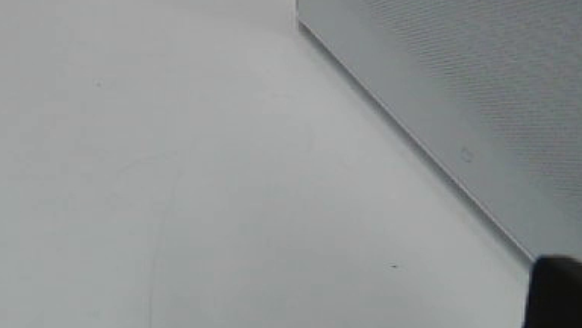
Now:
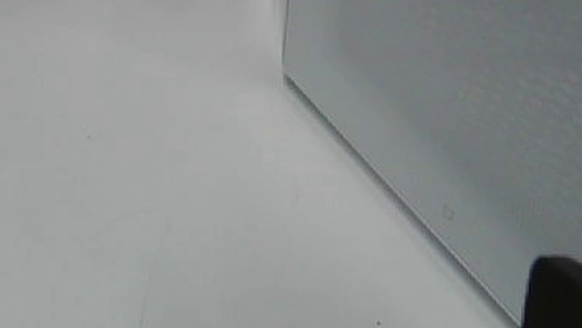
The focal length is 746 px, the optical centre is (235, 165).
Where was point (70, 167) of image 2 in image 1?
[79, 114]
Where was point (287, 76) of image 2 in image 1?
[301, 23]
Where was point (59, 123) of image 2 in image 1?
[68, 71]
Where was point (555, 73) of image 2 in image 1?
out of view
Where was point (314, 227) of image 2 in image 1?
[328, 172]
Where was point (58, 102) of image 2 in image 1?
[66, 50]
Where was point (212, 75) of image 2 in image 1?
[224, 22]
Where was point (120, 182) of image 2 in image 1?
[130, 129]
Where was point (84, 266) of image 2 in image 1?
[94, 211]
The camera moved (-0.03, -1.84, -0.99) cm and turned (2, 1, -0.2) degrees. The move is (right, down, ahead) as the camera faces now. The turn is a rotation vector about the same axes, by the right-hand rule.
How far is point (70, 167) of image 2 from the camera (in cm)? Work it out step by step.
Same point in image 1: (79, 114)
Lens distortion: small
With the camera's turn undone = (79, 114) rotated by (-2, -1, 0.2) degrees = (66, 139)
Parallax in y = 139 - 167 = -28 px
Pixels from centre = 139 - 165 = -26 px
Depth = (focal length * move down - pixels from centre * move ahead) / parallax = (746 * (-1.84) - (-26) * (-0.99)) / (-28) = (-1372.64 - 25.74) / (-28) = -1398.38 / (-28) = 49.9 cm
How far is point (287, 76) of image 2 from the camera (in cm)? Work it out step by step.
Same point in image 1: (301, 23)
Lens distortion: small
With the camera's turn undone = (301, 23) rotated by (-2, -1, 0.2) degrees = (288, 50)
Parallax in y = 50 - 76 = -26 px
Pixels from centre = 50 - 165 = -115 px
Depth = (focal length * move down - pixels from centre * move ahead) / parallax = (746 * (-1.84) - (-115) * (-0.99)) / (-26) = (-1372.64 - 113.85) / (-26) = -1486.49 / (-26) = 57.2 cm
